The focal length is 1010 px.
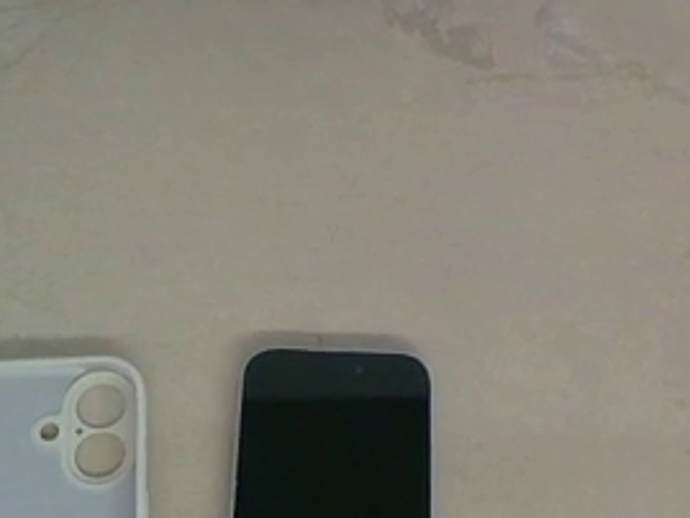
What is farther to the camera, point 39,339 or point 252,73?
point 252,73

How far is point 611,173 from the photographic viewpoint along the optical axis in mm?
444

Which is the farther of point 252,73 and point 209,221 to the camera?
point 252,73

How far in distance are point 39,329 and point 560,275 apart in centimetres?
20.3

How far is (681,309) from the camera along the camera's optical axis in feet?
1.378

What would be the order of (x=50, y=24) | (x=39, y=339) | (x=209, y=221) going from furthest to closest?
(x=50, y=24), (x=209, y=221), (x=39, y=339)

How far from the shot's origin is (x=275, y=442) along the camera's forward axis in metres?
0.373

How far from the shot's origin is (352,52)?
1.490 ft

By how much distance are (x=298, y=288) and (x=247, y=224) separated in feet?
0.112

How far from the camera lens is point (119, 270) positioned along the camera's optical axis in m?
0.402

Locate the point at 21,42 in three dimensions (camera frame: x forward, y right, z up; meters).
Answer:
(0.437, -0.129, 0.089)

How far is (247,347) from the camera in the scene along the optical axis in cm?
39.4

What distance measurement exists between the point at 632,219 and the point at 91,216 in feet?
0.737

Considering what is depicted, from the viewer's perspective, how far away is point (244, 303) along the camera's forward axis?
40.1cm

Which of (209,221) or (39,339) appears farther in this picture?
(209,221)

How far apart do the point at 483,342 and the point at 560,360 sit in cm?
3.3

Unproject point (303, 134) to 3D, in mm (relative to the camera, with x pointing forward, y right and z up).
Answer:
(435, -16, 53)

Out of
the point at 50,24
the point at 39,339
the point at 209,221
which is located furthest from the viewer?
the point at 50,24

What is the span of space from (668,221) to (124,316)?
23.2 centimetres

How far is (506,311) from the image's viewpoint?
16.18 inches

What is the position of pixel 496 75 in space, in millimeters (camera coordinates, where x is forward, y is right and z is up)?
(458, 70, 85)

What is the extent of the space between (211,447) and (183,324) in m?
0.049

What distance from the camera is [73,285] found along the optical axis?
1.305 feet
